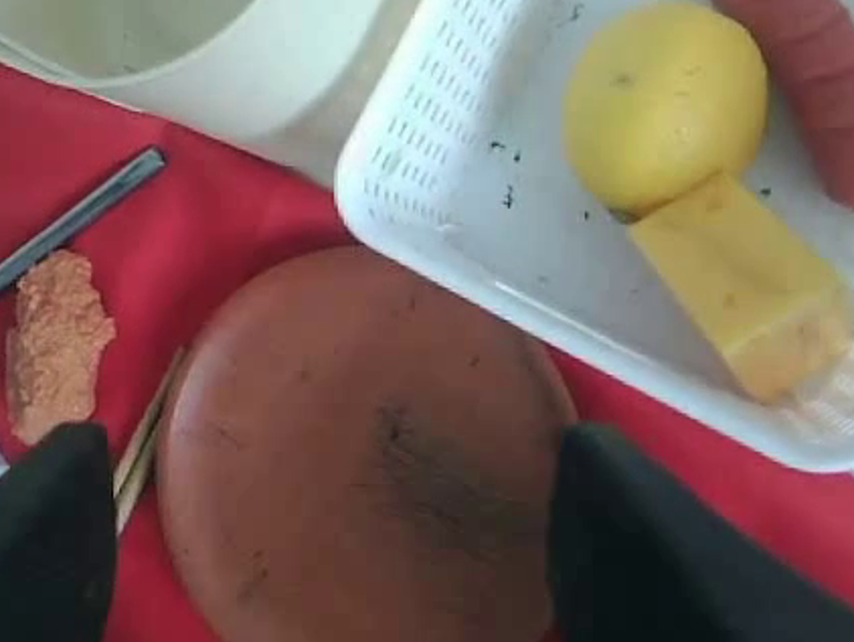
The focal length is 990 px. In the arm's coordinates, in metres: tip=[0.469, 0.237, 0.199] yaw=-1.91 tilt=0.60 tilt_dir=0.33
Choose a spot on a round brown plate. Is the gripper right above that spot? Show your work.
Round brown plate: pixel (359, 440)
Spot straight below the gripper: (583, 389)
Offset right in the picture: about -0.075 m
Offset up in the picture: about -0.020 m
Picture right, in the arm's axes = (cos(yaw), sin(yaw)) = (cos(-1.91), sin(-1.91)) = (-0.333, -0.943)
Picture up, in the arm's axes = (-sin(yaw), cos(yaw)) = (0.943, -0.333)
Move = offset right * picture right + offset up * picture up = -0.075 * (-0.333, -0.943) + (-0.020) * (0.943, -0.333) = (0.006, 0.077) m
New position = tip + move = (0.469, 0.237) + (0.006, 0.077) = (0.475, 0.314) m
Length of the move = sqrt(0.006^2 + 0.077^2) = 0.077 m
Lined up (within 0.02 m)? 0.077 >= 0.02, so no
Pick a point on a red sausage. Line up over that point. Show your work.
Red sausage: pixel (830, 73)
Spot straight below the gripper: (583, 389)
Offset right in the picture: about 0.071 m
Offset up in the picture: about 0.094 m
Picture right, in the arm's axes = (cos(yaw), sin(yaw)) = (cos(-1.91), sin(-1.91)) = (-0.333, -0.943)
Picture up, in the arm's axes = (-sin(yaw), cos(yaw)) = (0.943, -0.333)
Move = offset right * picture right + offset up * picture up = 0.071 * (-0.333, -0.943) + 0.094 * (0.943, -0.333) = (0.065, -0.098) m
New position = tip + move = (0.469, 0.237) + (0.065, -0.098) = (0.534, 0.139) m
Length of the move = sqrt(0.065^2 + (-0.098)^2) = 0.118 m
Lined up already (within 0.02 m)? 0.118 >= 0.02, so no
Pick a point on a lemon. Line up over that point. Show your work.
Lemon: pixel (664, 106)
Spot straight below the gripper: (583, 389)
Offset right in the picture: about 0.029 m
Offset up in the picture: about 0.081 m
Picture right, in the arm's axes = (cos(yaw), sin(yaw)) = (cos(-1.91), sin(-1.91)) = (-0.333, -0.943)
Picture up, in the arm's axes = (-sin(yaw), cos(yaw)) = (0.943, -0.333)
Move = offset right * picture right + offset up * picture up = 0.029 * (-0.333, -0.943) + 0.081 * (0.943, -0.333) = (0.067, -0.054) m
New position = tip + move = (0.469, 0.237) + (0.067, -0.054) = (0.536, 0.183) m
Length of the move = sqrt(0.067^2 + (-0.054)^2) = 0.086 m
Lined up already (within 0.02 m)? 0.086 >= 0.02, so no
